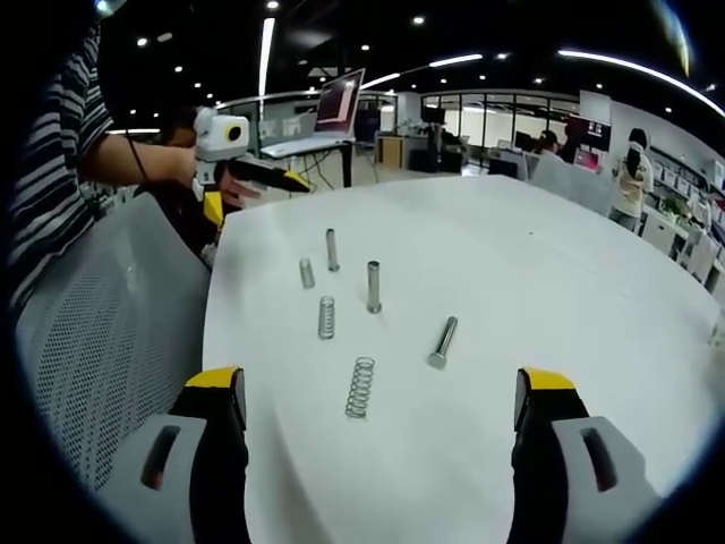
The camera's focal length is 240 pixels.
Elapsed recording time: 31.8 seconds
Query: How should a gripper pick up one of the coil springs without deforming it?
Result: Grip it gently across its sides near the middle, using light force so the coils are not crushed.
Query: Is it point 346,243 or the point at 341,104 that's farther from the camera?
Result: the point at 341,104
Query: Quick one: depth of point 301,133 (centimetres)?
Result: 483.4 centimetres
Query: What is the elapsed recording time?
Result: The elapsed recording time is 31.8 seconds.
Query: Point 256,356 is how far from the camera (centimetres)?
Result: 20.4 centimetres
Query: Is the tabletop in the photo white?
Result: Yes, the tabletop is white.
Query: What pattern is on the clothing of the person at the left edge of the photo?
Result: Black and white stripes
